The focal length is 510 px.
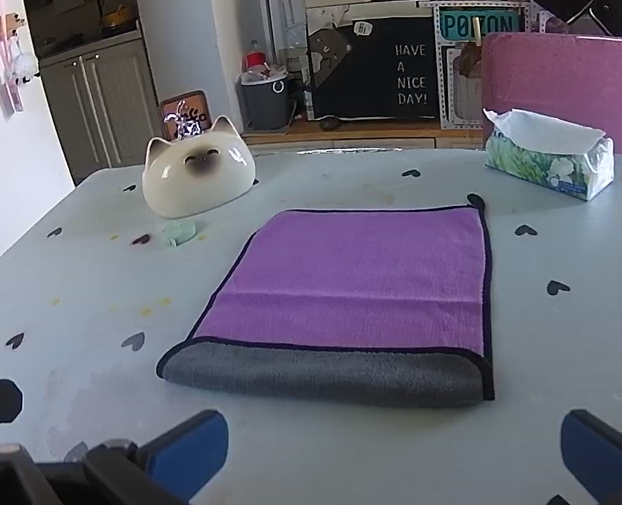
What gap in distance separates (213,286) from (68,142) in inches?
109.99

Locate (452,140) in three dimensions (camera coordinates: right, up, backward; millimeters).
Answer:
(613, 503, -2182)

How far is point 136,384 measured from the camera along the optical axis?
0.464 metres

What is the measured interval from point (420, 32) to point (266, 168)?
5.036 ft

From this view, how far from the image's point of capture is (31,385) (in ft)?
1.593

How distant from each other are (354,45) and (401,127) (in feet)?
1.458

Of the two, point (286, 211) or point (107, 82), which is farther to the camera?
point (107, 82)

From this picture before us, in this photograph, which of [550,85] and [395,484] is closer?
[395,484]

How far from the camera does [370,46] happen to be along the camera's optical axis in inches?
85.22

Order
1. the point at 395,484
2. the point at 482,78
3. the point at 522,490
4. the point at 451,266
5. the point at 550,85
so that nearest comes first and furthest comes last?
the point at 522,490 < the point at 395,484 < the point at 451,266 < the point at 550,85 < the point at 482,78

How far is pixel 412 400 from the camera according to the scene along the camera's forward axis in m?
0.384

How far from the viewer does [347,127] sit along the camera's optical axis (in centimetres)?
239.9

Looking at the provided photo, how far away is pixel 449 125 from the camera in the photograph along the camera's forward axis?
218.5 cm

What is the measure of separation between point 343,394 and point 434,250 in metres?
0.220

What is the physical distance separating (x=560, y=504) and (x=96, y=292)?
0.565 meters

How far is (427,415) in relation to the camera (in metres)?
0.376

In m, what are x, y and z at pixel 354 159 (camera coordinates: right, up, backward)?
(0.068, 0.150, -0.815)

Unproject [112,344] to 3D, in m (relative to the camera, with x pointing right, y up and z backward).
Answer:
(-0.218, -0.094, -0.522)

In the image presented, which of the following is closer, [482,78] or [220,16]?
[482,78]

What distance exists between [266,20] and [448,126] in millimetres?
1162

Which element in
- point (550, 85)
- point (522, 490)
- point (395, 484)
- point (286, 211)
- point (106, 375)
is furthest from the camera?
point (550, 85)

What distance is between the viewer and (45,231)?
0.818 meters

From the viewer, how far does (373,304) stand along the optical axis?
1.627 ft
